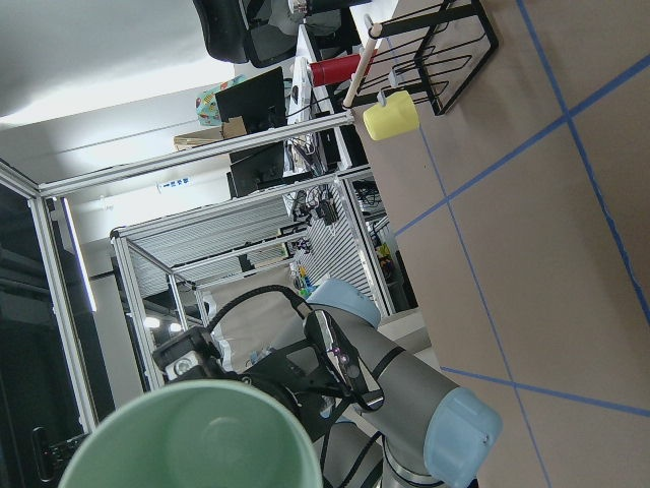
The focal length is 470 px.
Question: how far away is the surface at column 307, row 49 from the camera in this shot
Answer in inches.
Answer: 87.7 in

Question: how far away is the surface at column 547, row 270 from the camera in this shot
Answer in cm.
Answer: 74.1 cm

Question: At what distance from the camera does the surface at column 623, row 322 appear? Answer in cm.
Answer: 61.9 cm

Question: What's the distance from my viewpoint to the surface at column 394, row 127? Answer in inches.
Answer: 32.9 in

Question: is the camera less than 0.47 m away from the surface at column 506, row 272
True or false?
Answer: false

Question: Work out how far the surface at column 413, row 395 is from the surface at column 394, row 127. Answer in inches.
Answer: 21.3 in

